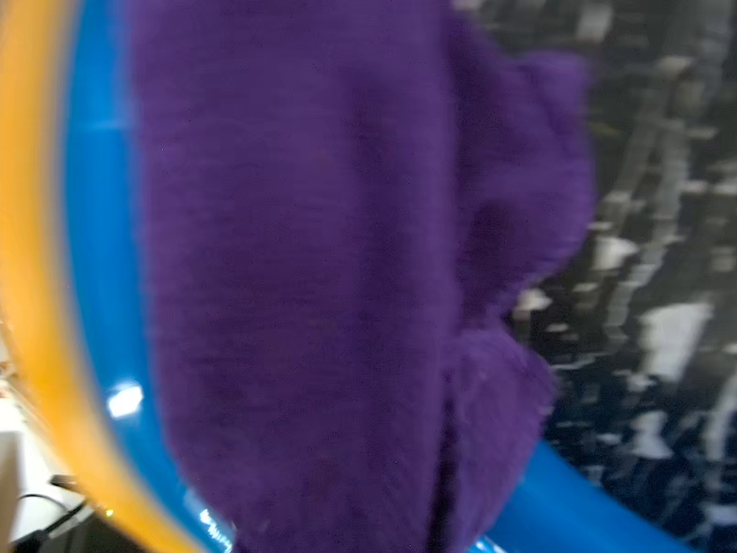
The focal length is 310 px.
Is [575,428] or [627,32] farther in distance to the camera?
[575,428]

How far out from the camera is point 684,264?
67 millimetres

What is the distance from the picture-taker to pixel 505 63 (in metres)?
0.07

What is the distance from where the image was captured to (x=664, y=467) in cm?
8.1

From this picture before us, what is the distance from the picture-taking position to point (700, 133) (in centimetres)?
6.1

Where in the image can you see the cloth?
[312,288]

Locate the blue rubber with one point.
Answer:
(102, 239)

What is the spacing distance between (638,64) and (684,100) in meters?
0.01

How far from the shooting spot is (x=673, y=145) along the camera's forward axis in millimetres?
63

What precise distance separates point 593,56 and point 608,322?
0.06 meters

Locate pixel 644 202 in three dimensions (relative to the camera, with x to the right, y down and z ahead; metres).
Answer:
(0.060, -0.015, 0.067)

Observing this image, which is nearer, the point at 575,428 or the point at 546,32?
the point at 546,32

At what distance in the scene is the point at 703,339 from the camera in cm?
7.0

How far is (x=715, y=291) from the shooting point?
6.6 centimetres

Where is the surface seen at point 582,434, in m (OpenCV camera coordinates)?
(0.061, 0.042, 0.088)

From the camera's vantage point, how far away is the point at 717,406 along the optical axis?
72 millimetres

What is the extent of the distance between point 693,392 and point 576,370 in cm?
2.4

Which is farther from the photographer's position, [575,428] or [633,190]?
[575,428]
